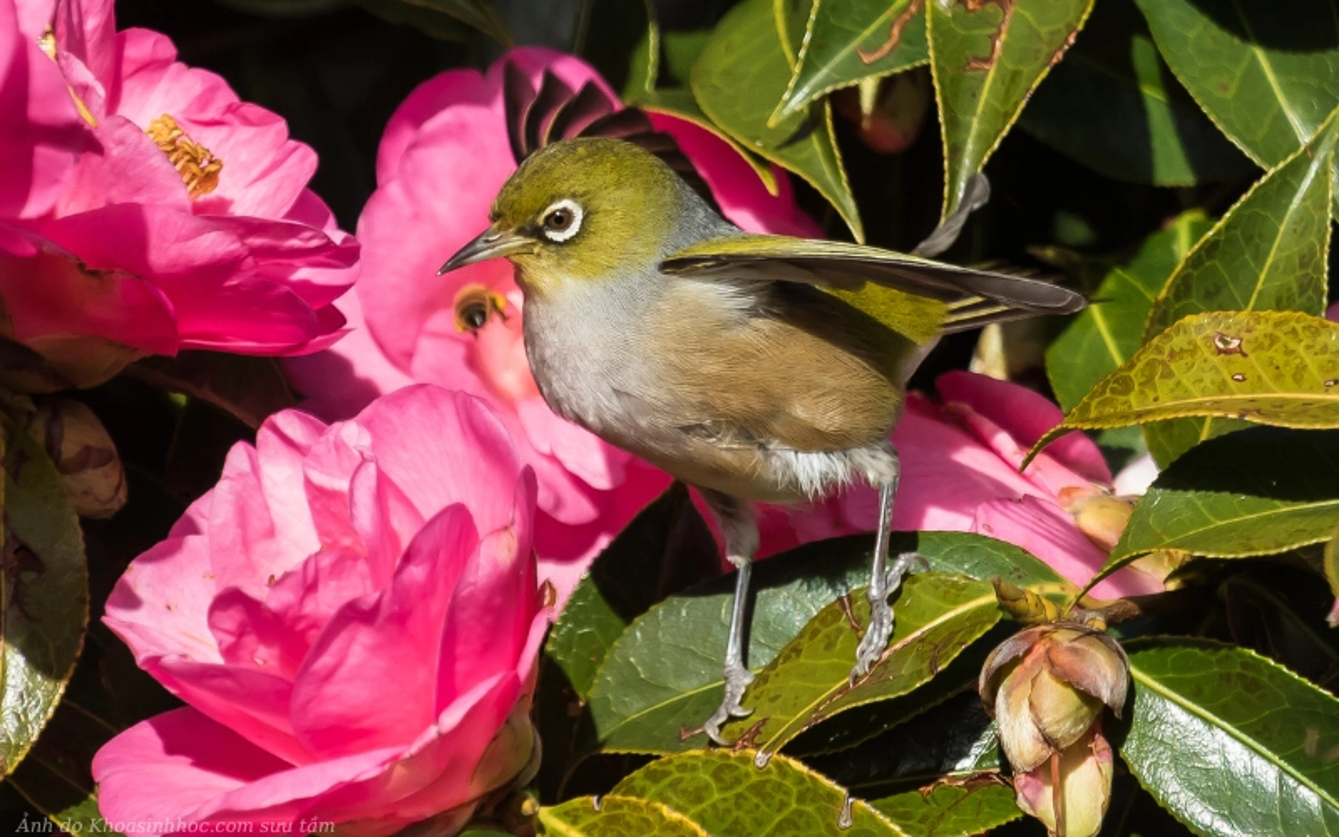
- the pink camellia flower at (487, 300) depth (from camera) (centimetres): 27.4
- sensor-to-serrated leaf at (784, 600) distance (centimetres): 24.4
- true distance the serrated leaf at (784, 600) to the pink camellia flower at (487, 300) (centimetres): 5.8
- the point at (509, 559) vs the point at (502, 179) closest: point at (509, 559)
